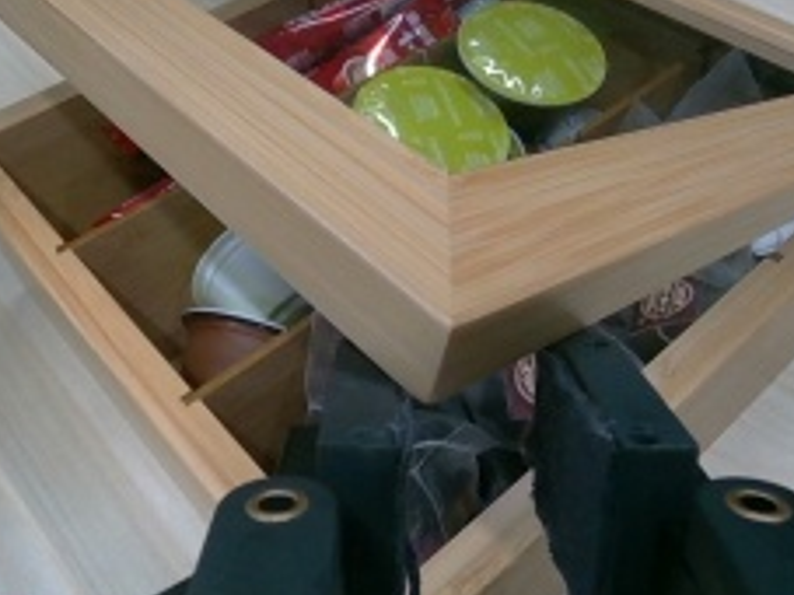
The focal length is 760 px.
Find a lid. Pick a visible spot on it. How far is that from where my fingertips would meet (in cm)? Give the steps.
Where the fingertips would meet: at (464, 376), depth ≈ 11.2 cm
Lid: at (533, 50), depth ≈ 26.4 cm
Forward = object depth − fingertip depth = 26.4 − 11.2 = 15.2 cm
Right of the fingertips ≈ 3.6 cm
Down from the fingertips ≈ -10.4 cm
Straight-line distance = √(forward² + right² + down²) = √(15.2² + 3.6² + (-10.4)²) = 18.8 cm
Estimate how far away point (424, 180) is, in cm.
9.6
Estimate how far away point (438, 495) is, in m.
0.174
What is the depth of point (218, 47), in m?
0.136
